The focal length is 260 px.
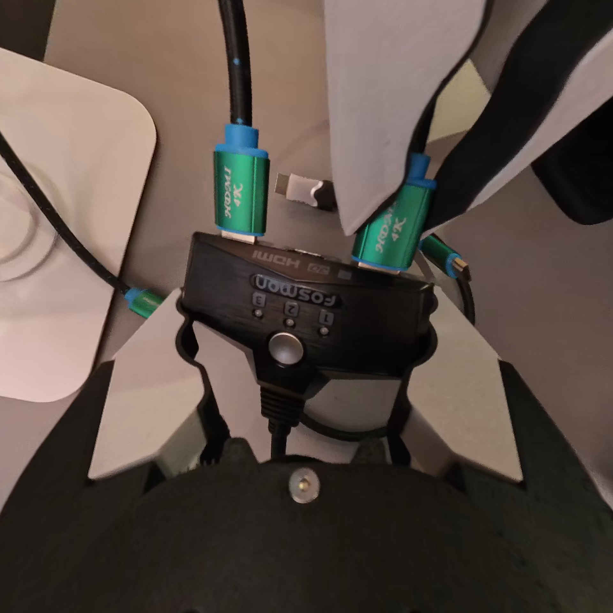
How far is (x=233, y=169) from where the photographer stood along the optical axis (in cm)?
8.2

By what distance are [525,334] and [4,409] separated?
427mm

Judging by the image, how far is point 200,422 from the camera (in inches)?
2.66

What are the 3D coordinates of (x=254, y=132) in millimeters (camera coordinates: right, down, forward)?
(-17, -55, 82)

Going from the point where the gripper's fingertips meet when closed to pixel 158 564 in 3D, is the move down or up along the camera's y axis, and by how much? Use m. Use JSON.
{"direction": "down", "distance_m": 0.056}

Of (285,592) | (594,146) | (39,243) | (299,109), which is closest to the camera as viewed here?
(285,592)

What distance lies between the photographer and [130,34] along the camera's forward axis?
7.39 inches

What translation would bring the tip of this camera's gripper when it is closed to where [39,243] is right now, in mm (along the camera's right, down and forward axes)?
(-181, -27, 22)

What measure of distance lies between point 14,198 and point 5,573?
22.3 centimetres

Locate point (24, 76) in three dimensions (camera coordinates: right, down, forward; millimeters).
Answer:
(-192, -156, 175)

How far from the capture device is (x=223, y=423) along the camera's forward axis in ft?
0.66

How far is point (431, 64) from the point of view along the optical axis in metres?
0.04

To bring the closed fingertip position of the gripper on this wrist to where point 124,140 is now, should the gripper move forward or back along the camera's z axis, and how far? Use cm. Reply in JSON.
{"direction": "forward", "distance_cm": 3.3}

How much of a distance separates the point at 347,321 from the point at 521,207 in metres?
0.26

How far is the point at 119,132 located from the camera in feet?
0.60

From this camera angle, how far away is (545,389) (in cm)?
24.9

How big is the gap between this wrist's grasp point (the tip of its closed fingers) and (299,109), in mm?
154

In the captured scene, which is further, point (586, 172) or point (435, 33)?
point (586, 172)

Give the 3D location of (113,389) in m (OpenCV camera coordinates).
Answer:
(-0.054, 0.023, 0.072)

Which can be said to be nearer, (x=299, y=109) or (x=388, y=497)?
(x=388, y=497)

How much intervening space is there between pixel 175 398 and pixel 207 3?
287 millimetres

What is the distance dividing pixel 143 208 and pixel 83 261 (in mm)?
55

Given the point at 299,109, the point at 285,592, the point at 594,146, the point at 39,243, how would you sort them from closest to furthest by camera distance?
1. the point at 285,592
2. the point at 39,243
3. the point at 299,109
4. the point at 594,146

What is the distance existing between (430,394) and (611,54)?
76 mm

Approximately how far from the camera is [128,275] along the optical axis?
0.625 feet

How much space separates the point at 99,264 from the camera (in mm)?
178
